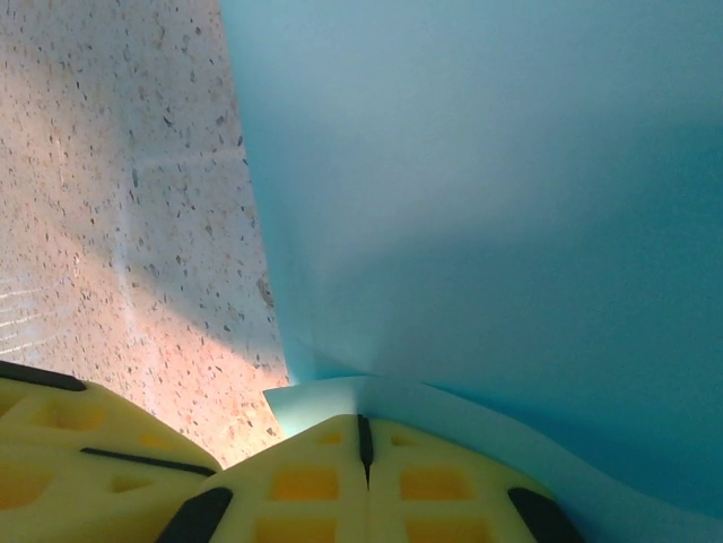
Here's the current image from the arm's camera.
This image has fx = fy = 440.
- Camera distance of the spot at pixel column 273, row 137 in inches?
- Roughly 3.6 inches.
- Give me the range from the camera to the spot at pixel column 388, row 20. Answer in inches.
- Roughly 2.7 inches.
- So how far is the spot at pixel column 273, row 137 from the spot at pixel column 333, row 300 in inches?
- Roughly 1.4 inches.
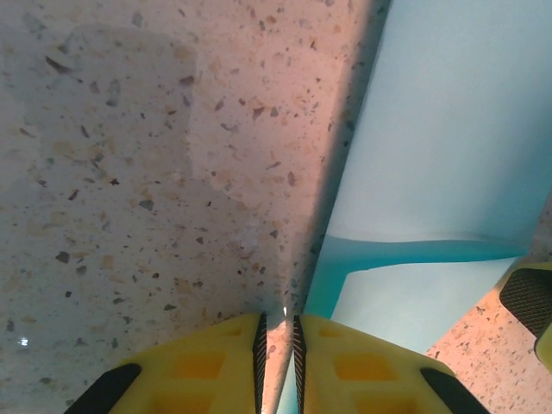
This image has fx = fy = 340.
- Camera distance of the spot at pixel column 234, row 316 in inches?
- Roughly 3.6 inches.
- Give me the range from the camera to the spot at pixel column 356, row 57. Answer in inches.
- Roughly 3.3 inches.
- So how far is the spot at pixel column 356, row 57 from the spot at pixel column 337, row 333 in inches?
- Roughly 2.6 inches.
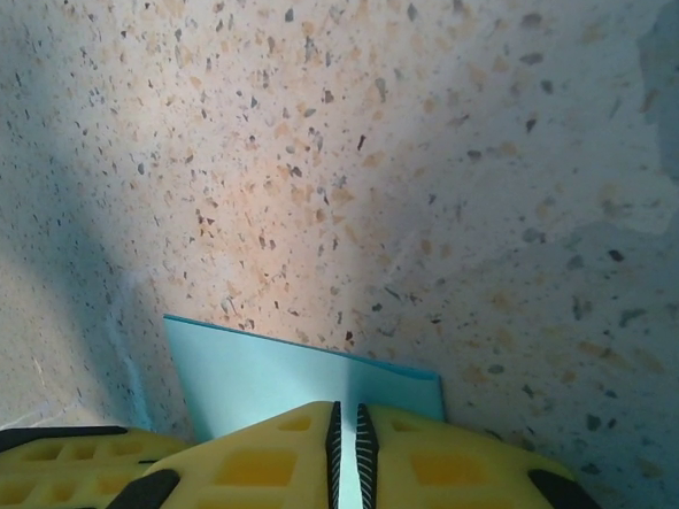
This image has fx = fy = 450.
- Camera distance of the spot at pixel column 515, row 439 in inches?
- Roughly 2.8 inches.
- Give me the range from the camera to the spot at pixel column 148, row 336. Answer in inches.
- Roughly 5.9 inches.
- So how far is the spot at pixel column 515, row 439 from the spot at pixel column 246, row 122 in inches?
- Roughly 3.0 inches.
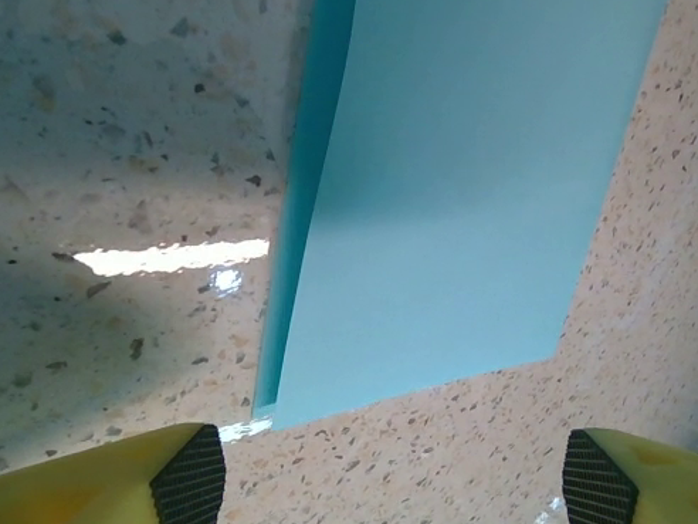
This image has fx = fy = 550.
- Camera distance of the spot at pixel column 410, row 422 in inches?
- Roughly 6.3 inches.
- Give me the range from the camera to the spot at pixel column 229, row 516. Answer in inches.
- Roughly 5.3 inches.
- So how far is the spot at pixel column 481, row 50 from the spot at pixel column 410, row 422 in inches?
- Roughly 4.0 inches.
